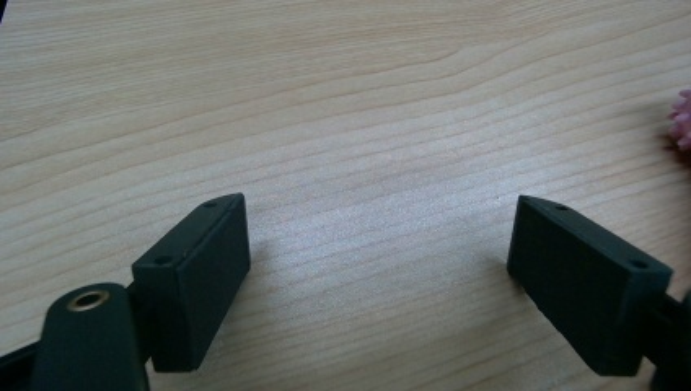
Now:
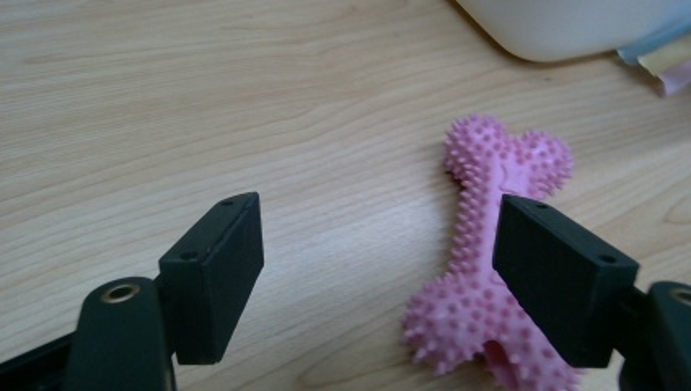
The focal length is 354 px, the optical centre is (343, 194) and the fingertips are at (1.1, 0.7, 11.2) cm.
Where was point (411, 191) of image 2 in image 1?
[618, 173]
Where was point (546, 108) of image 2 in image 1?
out of view
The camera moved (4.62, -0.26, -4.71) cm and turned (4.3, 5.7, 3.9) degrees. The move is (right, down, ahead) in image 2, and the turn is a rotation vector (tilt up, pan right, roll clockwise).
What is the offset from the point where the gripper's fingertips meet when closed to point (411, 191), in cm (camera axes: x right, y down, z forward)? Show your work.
In image 1: (618, 173)
Lens distortion: small
Without the rotation = (618, 173) rotated by (-4.3, -5.7, -3.9) degrees = (564, 184)
Parallax in x = 564 - 411 = 153 px
Pixels from centre = 564 - 343 = 221 px
Depth = (focal length · move right - pixels from centre · move ahead) / parallax = (354 · 4.62 - 221 · (-4.71)) / 153 = (1635.48 - (-1040.91)) / 153 = 2676.39 / 153 = 17.5 cm
Right of the camera = (x - centre x) · depth / focal length = (411 - 343) · 17.5 / 354 = 3.4 cm
Down from the camera = (y - centre y) · depth / focal length = (191 - 194) · 17.5 / 354 = -0.1 cm
From the fingertips = (right, down, depth) - fingertips = (3.4, -0.1, 17.5) - (1.1, 0.7, 11.2) = (2.3, -0.8, 6.3) cm
Between the fingers? no
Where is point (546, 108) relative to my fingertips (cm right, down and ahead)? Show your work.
In image 1: out of view, so can't triangulate
Depth ≈ 21.3 cm
Right of the camera ≈ 12.3 cm
Down from the camera ≈ -5.3 cm
From the fingertips = (right, down, depth) - fingertips = (12.3, -5.3, 21.3) - (1.1, 0.7, 11.2) = (11.2, -6.0, 10.1) cm
Between the fingers? no
